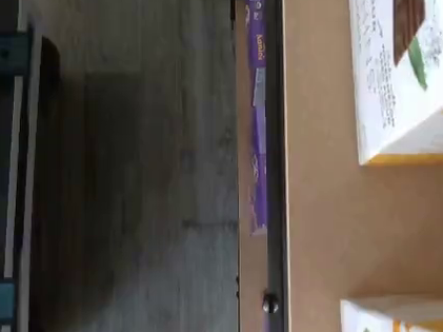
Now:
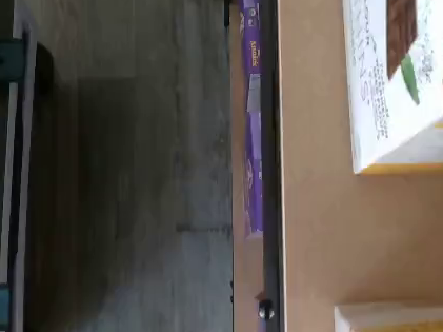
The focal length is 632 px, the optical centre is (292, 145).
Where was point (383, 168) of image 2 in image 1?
[389, 158]
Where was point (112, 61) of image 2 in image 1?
[118, 56]
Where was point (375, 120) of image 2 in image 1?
[381, 108]
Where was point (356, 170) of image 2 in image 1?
[361, 161]
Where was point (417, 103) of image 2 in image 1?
[424, 89]
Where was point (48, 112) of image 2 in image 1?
[55, 107]
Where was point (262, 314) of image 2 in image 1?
[266, 308]
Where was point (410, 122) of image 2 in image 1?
[418, 109]
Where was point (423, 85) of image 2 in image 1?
[431, 69]
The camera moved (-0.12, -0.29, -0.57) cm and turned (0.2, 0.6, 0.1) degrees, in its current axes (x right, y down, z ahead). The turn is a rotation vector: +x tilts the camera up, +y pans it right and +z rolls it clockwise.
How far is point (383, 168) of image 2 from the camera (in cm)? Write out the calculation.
Match in image 1: (389, 158)
Lens distortion: small
Without the rotation = (389, 158) rotated by (-0.2, -0.6, -0.1) degrees = (382, 160)
Shift in y = 160 - 168 = -8 px, too small to triangulate
Depth by eye ~ 24.6 cm
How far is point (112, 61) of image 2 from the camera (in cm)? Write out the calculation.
Match in image 1: (118, 56)
Lens distortion: small
Without the rotation = (118, 56) rotated by (-0.2, -0.6, -0.1) degrees = (111, 58)
Shift in y = 58 - 61 = -3 px, too small to triangulate
Depth by eye ~ 99.7 cm
